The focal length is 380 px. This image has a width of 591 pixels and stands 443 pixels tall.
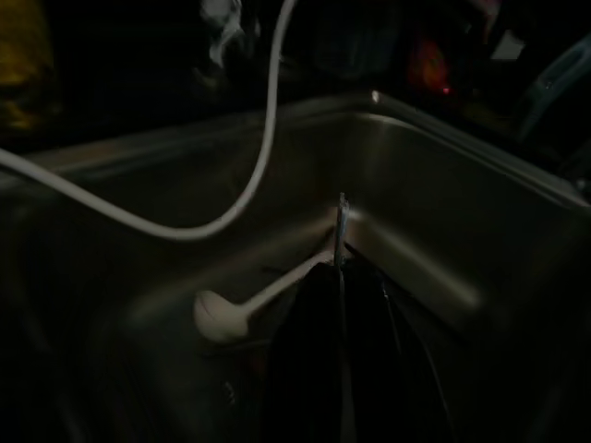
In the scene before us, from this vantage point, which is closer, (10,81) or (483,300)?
(10,81)

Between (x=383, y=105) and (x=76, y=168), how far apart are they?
1.327 feet

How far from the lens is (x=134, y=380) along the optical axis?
35.7 centimetres

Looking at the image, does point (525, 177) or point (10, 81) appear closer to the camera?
point (10, 81)

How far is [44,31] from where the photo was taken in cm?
29.7

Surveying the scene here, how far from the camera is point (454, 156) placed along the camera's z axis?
0.49 m

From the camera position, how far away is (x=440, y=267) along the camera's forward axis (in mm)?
551

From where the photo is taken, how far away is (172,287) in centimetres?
42.6

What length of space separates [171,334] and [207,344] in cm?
4.0

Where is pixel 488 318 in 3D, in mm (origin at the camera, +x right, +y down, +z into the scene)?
(251, 131, 496)

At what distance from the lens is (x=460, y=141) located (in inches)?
19.46

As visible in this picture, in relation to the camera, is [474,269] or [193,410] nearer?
[193,410]

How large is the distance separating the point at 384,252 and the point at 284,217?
163 mm

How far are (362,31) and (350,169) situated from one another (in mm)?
188

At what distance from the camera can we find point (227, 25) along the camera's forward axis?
37.9cm

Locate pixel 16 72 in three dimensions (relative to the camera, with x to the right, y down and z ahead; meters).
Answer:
(-0.223, -0.117, 0.293)

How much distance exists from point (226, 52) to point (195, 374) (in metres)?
0.33

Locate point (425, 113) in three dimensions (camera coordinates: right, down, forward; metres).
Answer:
(0.178, -0.152, 0.528)

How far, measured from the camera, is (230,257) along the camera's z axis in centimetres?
47.5

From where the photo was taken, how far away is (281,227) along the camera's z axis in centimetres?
53.2

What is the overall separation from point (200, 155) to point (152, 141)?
0.169 ft
